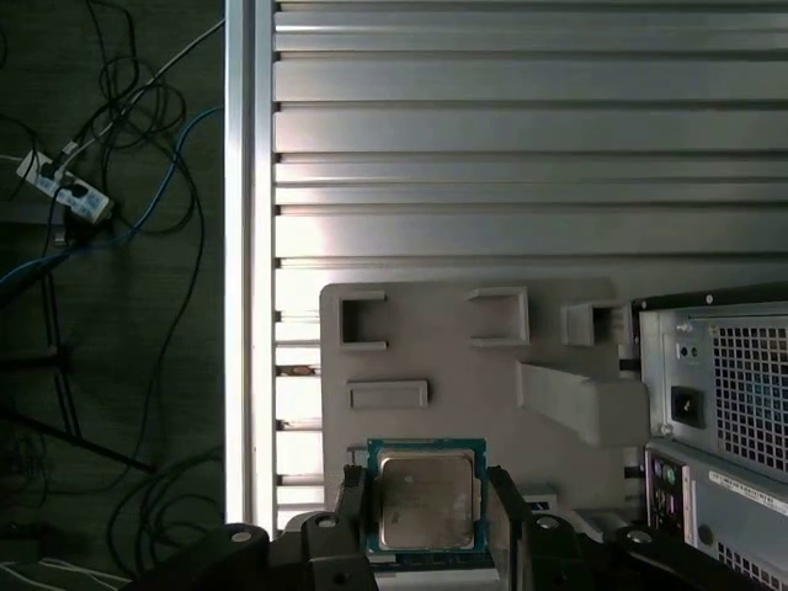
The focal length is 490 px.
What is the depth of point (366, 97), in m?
0.369
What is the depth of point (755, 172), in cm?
37.2
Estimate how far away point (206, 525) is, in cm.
116.8
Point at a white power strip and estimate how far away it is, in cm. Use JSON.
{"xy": [91, 206], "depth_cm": 117.9}
